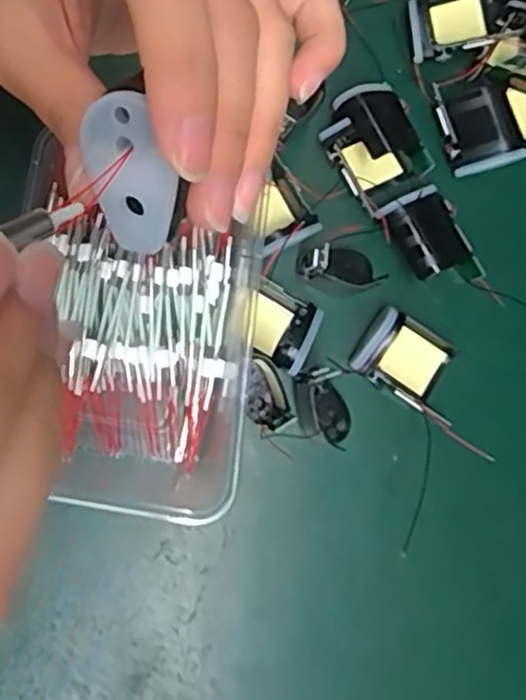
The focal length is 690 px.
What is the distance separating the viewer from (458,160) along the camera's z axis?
1.216 feet

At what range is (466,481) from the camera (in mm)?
377

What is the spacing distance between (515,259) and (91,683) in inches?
11.24

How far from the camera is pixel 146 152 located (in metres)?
0.13

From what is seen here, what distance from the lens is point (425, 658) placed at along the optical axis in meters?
0.37

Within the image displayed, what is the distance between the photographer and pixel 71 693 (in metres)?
0.35

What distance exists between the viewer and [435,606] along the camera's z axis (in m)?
0.38

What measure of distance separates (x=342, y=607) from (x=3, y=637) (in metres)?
0.16

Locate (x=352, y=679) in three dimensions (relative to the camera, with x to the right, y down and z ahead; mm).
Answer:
(33, 137, 367)

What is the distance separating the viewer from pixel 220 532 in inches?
14.24

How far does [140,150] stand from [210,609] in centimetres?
27.4

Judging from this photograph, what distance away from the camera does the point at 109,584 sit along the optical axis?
0.35 metres

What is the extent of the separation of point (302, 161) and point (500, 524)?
195mm

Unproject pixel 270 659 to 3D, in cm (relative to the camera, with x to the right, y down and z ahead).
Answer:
(-0.3, 13.1, 36.2)

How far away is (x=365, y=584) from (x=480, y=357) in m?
0.12

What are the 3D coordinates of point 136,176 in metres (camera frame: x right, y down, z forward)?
(-0.026, -0.036, 0.134)

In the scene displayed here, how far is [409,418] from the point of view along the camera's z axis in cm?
37.2
